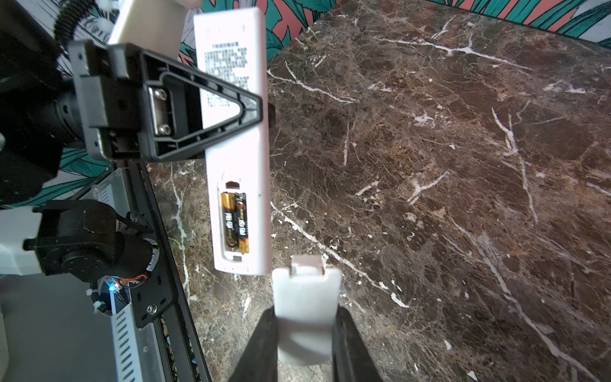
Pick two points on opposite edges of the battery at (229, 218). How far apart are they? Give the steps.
Physical span ≈ 4.3 cm
Edges: (228, 192), (231, 248)
Apparent span = √((231 − 228)² + (248 − 192)²) = 56 px
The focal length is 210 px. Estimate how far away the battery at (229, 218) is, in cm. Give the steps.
Depth = focal length × physical span ÷ apparent span = 210 × 4.3 ÷ 56 = 16.1 cm
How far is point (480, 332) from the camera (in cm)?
22.4
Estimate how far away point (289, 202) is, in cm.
35.6
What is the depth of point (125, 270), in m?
0.33
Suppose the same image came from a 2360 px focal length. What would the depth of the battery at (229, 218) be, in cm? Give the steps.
Depth = focal length × physical span ÷ apparent span = 2360 × 4.3 ÷ 56 = 181.2 cm
